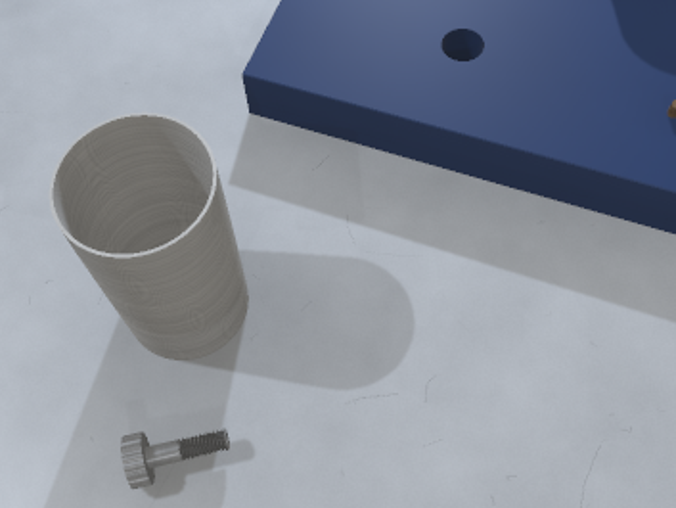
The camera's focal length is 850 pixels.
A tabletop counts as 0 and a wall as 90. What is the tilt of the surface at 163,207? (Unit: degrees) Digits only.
89
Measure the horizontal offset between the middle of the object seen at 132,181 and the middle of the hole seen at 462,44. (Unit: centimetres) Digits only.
15.4
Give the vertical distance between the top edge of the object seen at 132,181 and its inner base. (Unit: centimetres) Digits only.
8.8
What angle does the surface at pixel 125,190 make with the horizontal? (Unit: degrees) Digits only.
89
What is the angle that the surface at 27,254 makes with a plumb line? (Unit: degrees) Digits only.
90
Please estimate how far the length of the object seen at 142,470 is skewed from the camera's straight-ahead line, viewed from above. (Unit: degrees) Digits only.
79
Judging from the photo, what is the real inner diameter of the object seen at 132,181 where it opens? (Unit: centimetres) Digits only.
5.0
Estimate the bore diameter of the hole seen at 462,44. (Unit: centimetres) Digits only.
1.8
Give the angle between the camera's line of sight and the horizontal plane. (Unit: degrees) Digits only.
63
